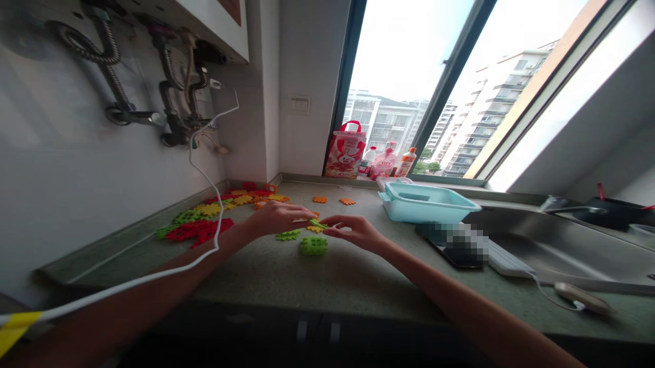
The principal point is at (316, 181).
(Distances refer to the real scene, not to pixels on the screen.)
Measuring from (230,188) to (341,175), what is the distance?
50.3 cm

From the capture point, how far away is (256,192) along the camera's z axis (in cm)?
62.3

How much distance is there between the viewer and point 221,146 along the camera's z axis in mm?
579

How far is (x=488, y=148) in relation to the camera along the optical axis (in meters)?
0.91

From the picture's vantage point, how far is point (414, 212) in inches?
18.84

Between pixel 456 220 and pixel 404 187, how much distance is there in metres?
0.20

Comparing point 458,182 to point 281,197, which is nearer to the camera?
point 281,197

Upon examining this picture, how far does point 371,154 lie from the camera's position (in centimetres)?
85.5

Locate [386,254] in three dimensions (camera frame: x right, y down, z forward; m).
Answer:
(0.131, 0.181, 0.297)

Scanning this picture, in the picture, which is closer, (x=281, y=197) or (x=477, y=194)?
(x=281, y=197)

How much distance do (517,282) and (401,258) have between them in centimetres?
30.1

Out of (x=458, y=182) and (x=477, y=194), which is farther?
(x=458, y=182)

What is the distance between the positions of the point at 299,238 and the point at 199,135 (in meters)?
0.47

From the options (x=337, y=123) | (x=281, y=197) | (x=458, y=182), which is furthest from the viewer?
(x=458, y=182)

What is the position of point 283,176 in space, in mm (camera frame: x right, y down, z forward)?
(-176, -34, 815)

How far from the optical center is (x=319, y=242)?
0.37m

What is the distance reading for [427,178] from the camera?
97.0 centimetres

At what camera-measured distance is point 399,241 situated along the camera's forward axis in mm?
423

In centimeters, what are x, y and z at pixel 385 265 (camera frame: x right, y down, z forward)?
(14.7, 24.0, 34.2)

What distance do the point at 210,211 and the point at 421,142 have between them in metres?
0.95

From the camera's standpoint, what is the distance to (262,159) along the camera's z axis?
599mm

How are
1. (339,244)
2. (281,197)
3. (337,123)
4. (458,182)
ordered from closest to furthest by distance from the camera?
(339,244) < (281,197) < (337,123) < (458,182)

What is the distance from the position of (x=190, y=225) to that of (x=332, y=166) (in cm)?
58.9
